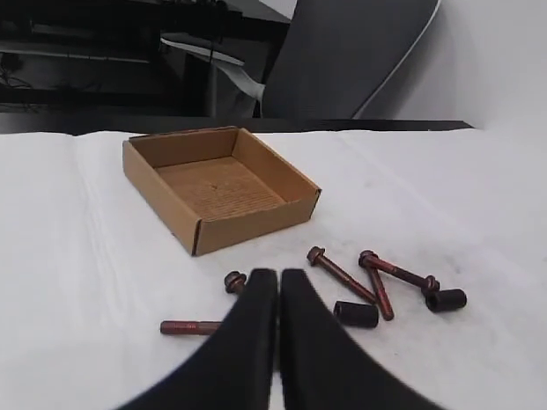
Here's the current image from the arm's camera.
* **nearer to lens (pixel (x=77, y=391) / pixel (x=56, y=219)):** pixel (x=77, y=391)
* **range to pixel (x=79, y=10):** 44.7 in
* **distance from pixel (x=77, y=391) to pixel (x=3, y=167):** 10.3 in
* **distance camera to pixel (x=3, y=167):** 16.7 in
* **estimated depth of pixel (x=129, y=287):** 13.2 in
